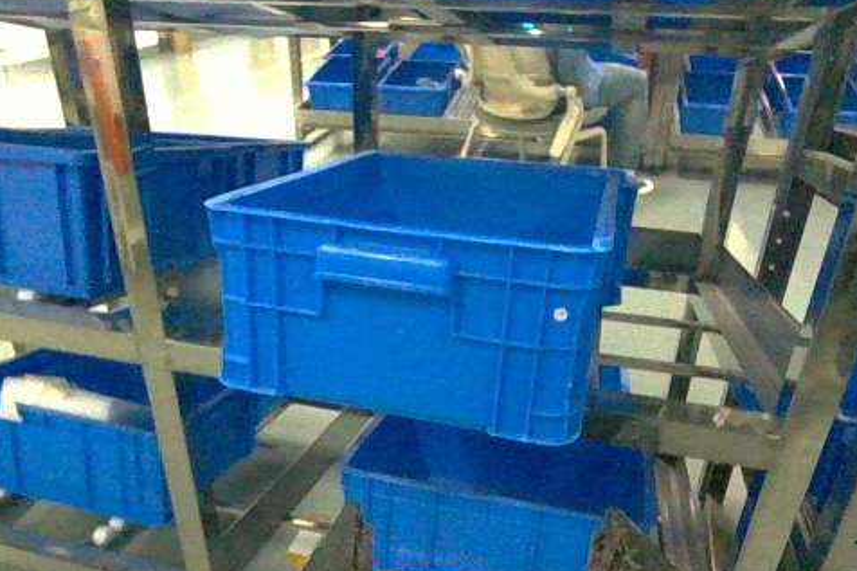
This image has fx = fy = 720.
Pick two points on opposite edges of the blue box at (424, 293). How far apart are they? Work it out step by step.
True size ≈ 31.3 cm
Endpoints: (221, 276), (600, 308)
Size in pixels = √((600 − 221)² + (308 − 276)²) = 380 px
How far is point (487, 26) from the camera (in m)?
0.993
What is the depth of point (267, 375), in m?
0.629
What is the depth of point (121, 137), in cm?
67.4
